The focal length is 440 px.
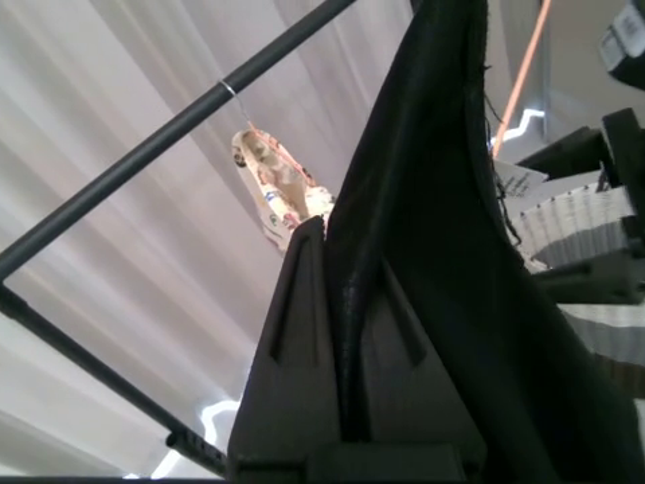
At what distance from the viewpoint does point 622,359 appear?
991 millimetres

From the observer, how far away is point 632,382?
1032 millimetres

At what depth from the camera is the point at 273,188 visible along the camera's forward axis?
2.071ft

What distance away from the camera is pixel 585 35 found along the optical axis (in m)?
1.49

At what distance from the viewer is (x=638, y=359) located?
971 millimetres
